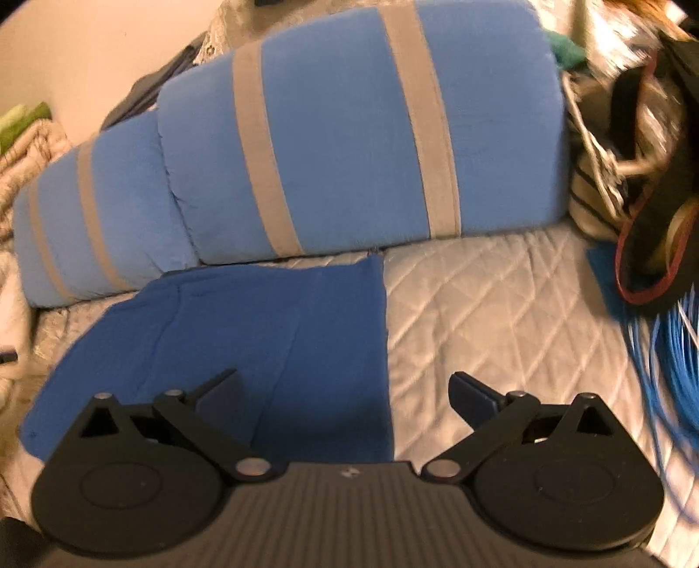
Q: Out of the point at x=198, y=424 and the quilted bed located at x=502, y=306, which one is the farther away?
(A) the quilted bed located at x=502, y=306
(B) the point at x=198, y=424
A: (A) the quilted bed located at x=502, y=306
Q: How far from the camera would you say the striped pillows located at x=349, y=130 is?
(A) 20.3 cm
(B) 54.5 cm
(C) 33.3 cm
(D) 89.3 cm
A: (C) 33.3 cm
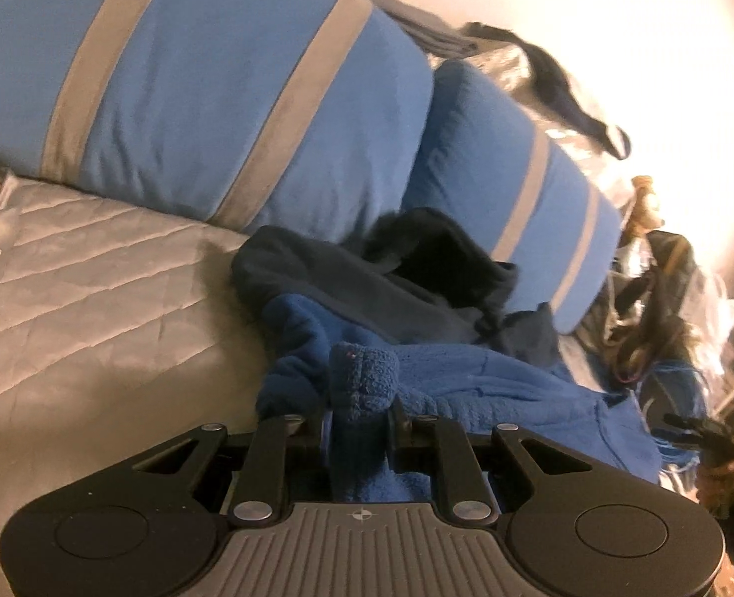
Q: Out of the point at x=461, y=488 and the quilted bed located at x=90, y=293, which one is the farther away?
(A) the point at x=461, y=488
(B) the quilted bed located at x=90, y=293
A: (B) the quilted bed located at x=90, y=293
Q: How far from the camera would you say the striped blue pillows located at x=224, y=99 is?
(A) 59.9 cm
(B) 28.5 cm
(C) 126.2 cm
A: (B) 28.5 cm
